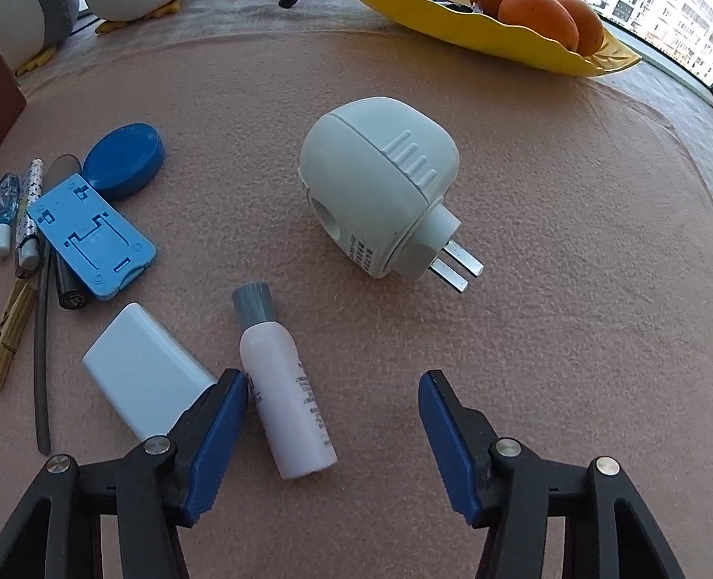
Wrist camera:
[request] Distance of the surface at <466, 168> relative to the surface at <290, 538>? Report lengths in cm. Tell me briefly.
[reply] Straight-line distance, the surface at <290, 538> to the surface at <466, 168>: 19.2 cm.
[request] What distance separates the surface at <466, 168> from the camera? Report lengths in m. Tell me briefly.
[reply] From where the picture was taken, the surface at <466, 168> is about 0.179 m away.
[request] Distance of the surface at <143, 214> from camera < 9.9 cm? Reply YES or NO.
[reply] NO.
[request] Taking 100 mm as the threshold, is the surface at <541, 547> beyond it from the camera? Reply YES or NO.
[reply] NO.
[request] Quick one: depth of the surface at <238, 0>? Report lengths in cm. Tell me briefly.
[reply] Seen from the camera, the surface at <238, 0> lies at a depth of 25.8 cm.
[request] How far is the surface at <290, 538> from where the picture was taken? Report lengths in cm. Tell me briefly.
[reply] Relative to the camera, the surface at <290, 538> sits at a depth of 10.7 cm.
